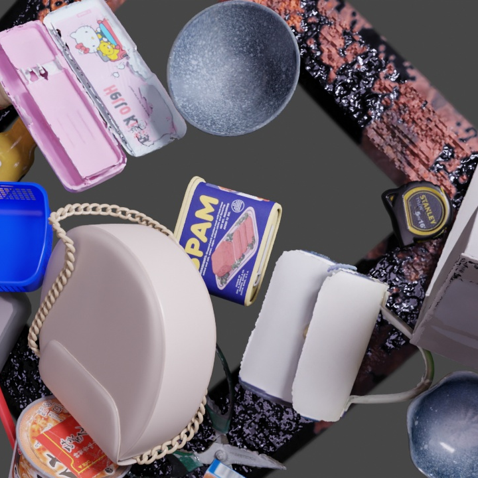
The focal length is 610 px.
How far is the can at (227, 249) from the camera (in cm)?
63.0
